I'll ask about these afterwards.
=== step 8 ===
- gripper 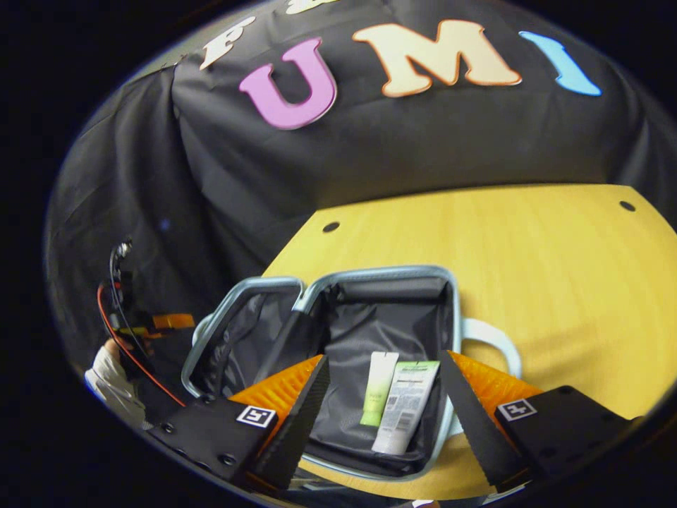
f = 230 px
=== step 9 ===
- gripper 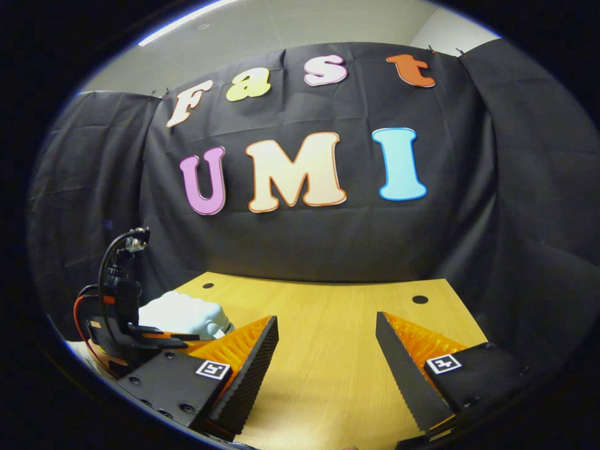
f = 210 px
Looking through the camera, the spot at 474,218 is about 56.8 centimetres away.
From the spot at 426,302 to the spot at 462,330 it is 18.2 centimetres.
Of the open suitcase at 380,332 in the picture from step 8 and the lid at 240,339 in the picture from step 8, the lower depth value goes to the open suitcase.
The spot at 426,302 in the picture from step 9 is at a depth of 49.7 centimetres.
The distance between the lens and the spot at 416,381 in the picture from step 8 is 21.9 centimetres.
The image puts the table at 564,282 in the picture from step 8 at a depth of 22.0 centimetres.
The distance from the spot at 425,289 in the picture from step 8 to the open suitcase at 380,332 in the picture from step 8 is 10.4 centimetres.
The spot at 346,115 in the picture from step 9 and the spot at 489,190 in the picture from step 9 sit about 68.4 centimetres from each other.
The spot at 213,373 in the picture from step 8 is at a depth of 36.5 centimetres.
